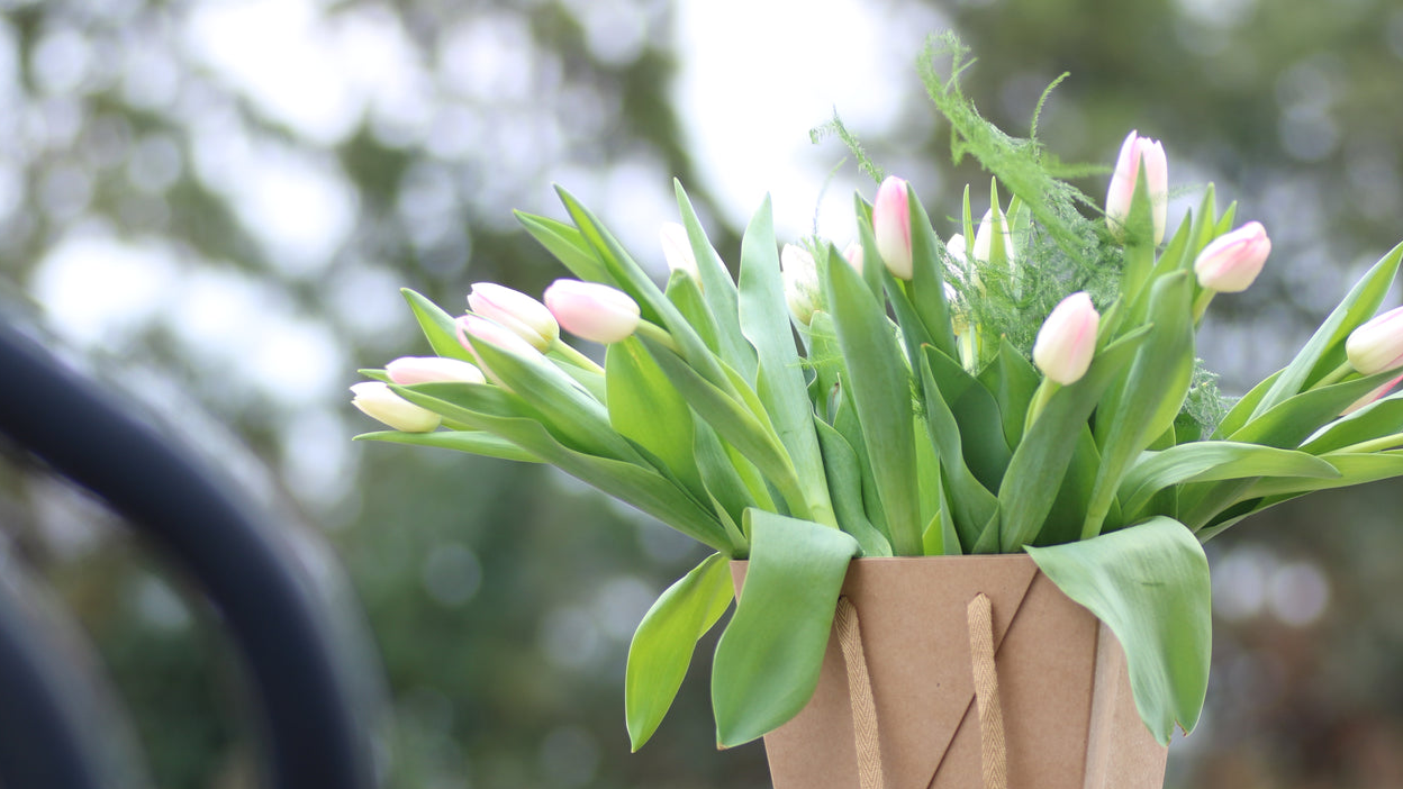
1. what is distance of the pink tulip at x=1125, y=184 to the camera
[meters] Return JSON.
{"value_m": 0.799}
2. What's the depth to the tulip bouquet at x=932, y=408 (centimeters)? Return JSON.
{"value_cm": 79.0}
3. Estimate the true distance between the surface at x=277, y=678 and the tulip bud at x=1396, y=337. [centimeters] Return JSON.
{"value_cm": 53.0}
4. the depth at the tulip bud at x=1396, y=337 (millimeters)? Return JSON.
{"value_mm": 801}
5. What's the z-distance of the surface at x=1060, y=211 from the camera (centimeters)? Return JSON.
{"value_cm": 81.3}
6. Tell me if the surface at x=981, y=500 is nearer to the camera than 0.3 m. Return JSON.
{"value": false}
